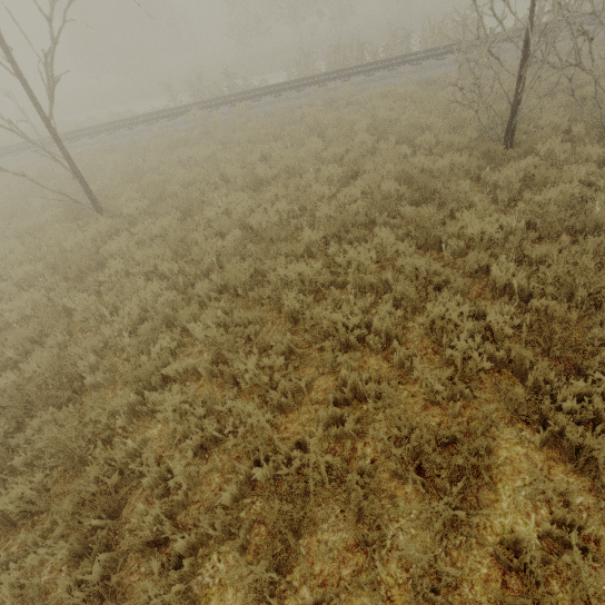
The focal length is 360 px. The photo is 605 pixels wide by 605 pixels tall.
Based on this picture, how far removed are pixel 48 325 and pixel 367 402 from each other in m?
5.52

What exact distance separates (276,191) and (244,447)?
5842mm

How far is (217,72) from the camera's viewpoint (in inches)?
1184

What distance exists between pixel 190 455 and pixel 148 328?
2337 mm

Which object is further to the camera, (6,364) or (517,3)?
(517,3)

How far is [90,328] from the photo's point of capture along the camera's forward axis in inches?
252

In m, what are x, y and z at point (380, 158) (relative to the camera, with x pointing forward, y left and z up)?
(8.74, -1.96, 3.57)

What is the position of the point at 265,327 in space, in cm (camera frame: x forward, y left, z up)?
(537, 54, -38)

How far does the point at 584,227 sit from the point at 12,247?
11682 millimetres

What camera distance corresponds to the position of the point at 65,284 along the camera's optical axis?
283 inches

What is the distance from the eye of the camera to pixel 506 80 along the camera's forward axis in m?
11.3

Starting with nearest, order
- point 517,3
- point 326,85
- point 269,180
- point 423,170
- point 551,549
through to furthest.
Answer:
point 551,549, point 423,170, point 269,180, point 326,85, point 517,3

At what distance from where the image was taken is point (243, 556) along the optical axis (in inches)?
124

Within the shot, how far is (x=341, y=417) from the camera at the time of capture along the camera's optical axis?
150 inches

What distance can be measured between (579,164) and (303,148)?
682 cm

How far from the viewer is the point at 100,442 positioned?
13.4ft

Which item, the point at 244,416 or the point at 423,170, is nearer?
the point at 244,416

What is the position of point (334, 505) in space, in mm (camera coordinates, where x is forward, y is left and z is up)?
(3263, -301, -1875)

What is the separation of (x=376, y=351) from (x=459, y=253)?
2.35 m

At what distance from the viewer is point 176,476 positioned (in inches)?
140

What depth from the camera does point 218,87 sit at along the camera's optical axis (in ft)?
63.8

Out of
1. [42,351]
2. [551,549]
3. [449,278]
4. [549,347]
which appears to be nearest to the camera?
[551,549]

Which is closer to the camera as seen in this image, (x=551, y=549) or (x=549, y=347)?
(x=551, y=549)
